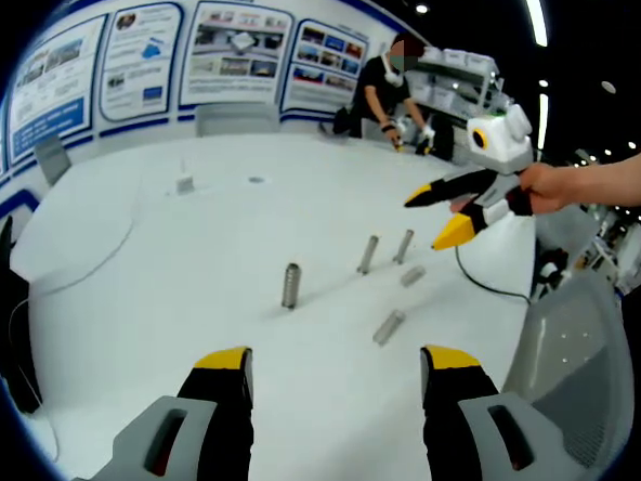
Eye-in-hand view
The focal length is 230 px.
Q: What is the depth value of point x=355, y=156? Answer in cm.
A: Measured from the camera, point x=355, y=156 is 89.3 cm away.
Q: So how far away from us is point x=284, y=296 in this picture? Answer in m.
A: Point x=284, y=296 has a depth from the camera of 0.231 m.
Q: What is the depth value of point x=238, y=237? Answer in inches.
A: Measured from the camera, point x=238, y=237 is 12.8 in away.
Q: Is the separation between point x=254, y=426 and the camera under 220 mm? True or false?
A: true
